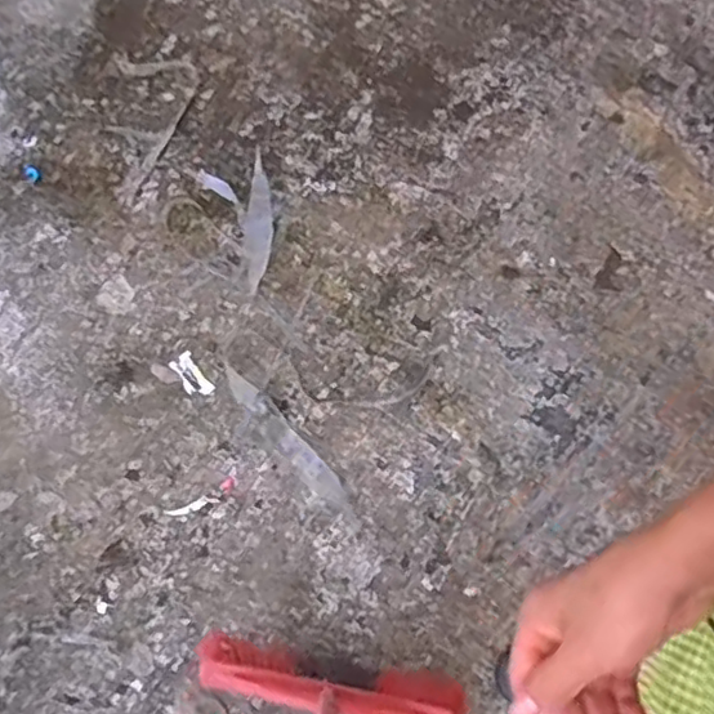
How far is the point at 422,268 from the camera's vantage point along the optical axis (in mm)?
1417

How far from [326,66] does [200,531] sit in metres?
1.02

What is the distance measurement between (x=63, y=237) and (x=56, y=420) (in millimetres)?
383

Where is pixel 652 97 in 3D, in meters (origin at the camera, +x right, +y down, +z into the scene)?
(0.627, -0.550, 1.536)

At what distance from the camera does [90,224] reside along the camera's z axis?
1488 millimetres

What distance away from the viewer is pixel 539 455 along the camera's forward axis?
128.6 cm

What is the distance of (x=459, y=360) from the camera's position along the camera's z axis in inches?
53.15

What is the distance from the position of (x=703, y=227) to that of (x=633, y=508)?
58.1cm

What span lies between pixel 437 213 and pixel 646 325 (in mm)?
454

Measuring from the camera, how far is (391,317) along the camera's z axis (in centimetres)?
139.5

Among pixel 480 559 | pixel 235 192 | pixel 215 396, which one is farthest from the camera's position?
pixel 235 192

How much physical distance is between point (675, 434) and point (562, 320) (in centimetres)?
28.5

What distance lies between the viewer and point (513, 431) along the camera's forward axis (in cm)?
130.3

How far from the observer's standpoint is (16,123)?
5.227 feet

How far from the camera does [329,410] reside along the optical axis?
1.33 metres

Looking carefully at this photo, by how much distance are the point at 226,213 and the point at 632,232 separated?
80.8 cm

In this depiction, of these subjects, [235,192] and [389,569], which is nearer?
[389,569]

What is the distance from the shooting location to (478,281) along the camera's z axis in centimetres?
140.4

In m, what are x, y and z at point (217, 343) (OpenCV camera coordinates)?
(-0.265, -0.026, 1.387)

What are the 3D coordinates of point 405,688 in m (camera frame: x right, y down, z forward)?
(0.070, 0.481, 1.057)

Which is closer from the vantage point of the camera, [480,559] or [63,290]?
[480,559]

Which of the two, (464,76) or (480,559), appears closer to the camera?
(480,559)

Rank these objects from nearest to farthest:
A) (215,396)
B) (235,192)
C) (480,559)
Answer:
(480,559)
(215,396)
(235,192)
